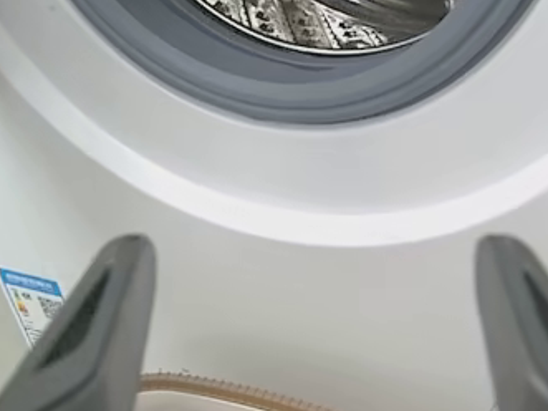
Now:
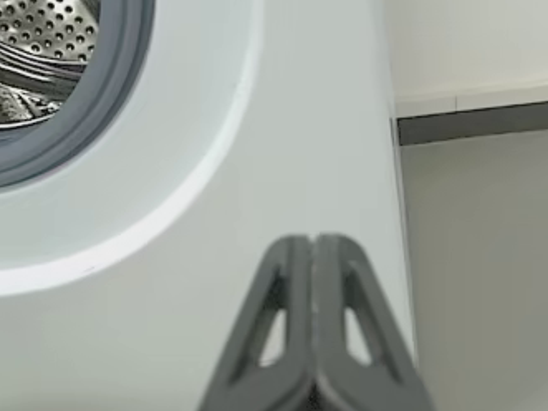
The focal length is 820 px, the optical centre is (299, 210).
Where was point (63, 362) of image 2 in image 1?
[337, 324]
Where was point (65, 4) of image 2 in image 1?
out of view
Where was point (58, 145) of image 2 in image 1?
[397, 89]
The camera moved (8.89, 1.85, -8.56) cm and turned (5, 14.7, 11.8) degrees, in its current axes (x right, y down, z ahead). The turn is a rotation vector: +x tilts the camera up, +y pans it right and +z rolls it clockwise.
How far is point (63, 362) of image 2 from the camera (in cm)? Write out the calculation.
In image 1: (337, 324)
Lens distortion: small
Without the rotation = (337, 324) rotated by (-5, -14.7, -11.8) degrees = (156, 412)
Shift in x = 156 - 63 = 93 px
Pixels from centre = 156 - 299 = -143 px
Depth = (focal length * move right - pixels from centre * move ahead) / shift = (820 * 8.89 - (-143) * (-8.56)) / 93 = (7289.8 - 1224.08) / 93 = 6065.72 / 93 = 65.2 cm
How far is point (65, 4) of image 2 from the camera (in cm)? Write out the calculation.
In image 1: out of view, so can't triangulate
Estimated depth ~ 89.7 cm
